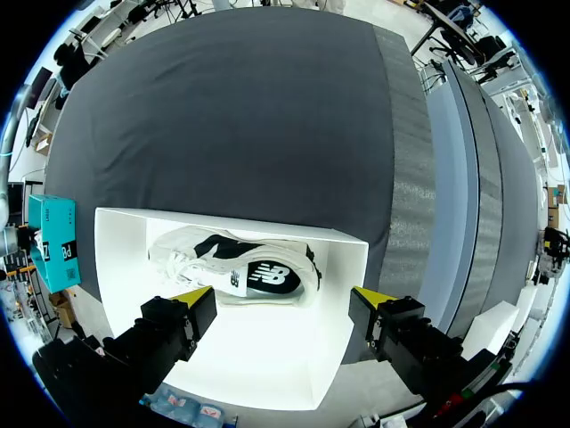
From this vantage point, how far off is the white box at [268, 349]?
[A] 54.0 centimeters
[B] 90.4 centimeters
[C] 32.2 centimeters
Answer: C
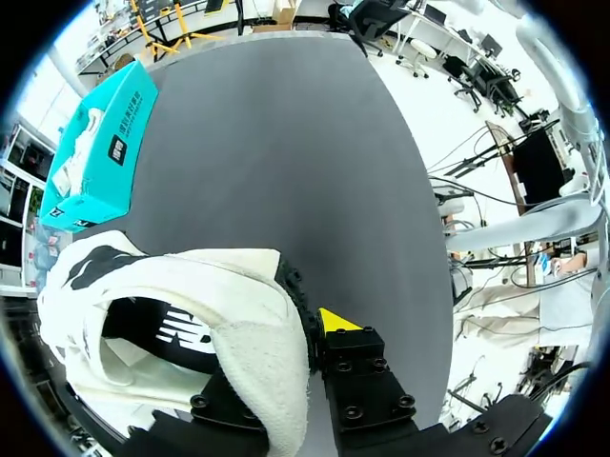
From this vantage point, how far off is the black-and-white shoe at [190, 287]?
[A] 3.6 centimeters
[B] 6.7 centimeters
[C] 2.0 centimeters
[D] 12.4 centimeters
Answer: B
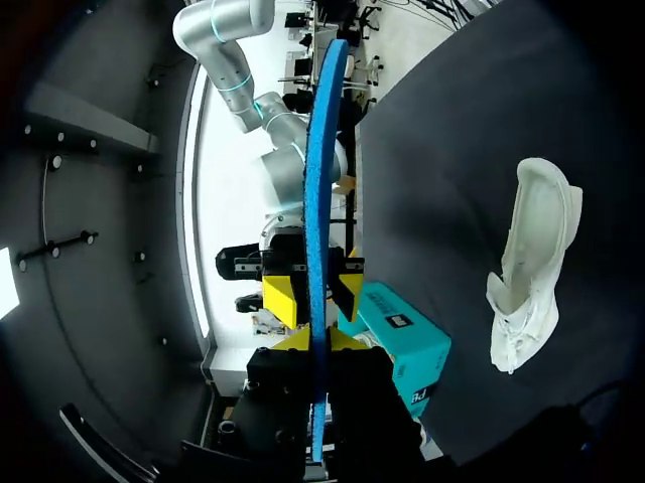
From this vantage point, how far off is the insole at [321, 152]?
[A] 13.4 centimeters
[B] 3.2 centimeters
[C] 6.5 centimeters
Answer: C
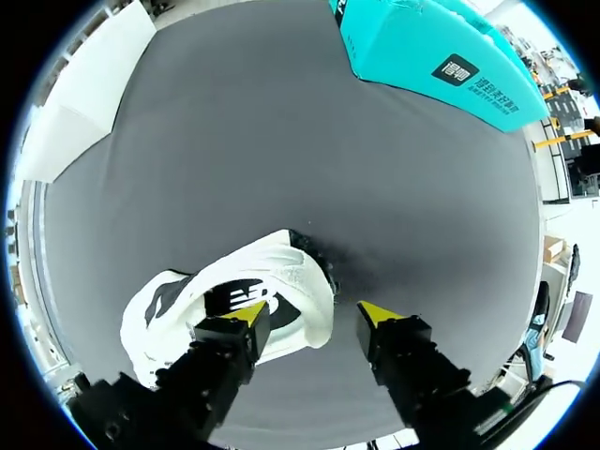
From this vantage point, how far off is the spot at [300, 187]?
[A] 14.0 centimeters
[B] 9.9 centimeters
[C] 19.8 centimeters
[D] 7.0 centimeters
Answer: C
